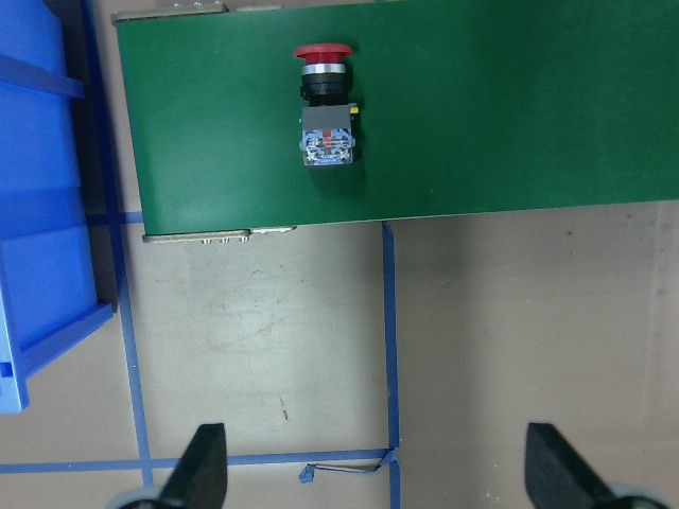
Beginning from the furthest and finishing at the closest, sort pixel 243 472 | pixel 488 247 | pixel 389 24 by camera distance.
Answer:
pixel 243 472
pixel 488 247
pixel 389 24

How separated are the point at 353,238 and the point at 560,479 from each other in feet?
1.065

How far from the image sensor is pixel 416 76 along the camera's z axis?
13.69 inches

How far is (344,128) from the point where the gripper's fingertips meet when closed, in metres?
0.220

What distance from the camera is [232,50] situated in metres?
0.343

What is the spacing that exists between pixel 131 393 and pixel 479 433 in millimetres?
332

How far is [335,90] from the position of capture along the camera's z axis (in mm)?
338

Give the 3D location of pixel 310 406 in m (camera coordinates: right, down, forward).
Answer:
(-0.030, 0.142, 0.465)

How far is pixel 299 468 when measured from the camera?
476mm

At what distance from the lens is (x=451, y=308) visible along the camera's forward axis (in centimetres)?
44.8

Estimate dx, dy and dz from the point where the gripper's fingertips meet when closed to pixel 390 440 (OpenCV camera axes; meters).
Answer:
(0.034, 0.119, 0.311)

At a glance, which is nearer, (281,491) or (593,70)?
(593,70)

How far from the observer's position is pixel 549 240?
43.7cm

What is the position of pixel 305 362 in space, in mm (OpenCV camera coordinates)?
(-35, 98, 457)

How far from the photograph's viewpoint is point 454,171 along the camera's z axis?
1.172 ft

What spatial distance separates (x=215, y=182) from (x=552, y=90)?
9.84 inches

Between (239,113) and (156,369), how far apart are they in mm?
253

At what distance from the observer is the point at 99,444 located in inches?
18.55

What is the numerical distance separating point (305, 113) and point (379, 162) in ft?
0.214

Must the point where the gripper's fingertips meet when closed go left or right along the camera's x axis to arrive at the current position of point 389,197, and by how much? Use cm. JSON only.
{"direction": "right", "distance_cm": 2.2}

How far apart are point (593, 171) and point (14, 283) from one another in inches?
16.10

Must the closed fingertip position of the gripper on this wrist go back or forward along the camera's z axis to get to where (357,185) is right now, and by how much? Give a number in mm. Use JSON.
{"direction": "forward", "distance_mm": 199}

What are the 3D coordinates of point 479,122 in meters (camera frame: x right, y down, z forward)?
(0.098, -0.096, 0.353)

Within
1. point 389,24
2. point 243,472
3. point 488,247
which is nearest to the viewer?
point 389,24

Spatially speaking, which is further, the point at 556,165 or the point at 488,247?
the point at 488,247

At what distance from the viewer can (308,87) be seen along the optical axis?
1.104 ft
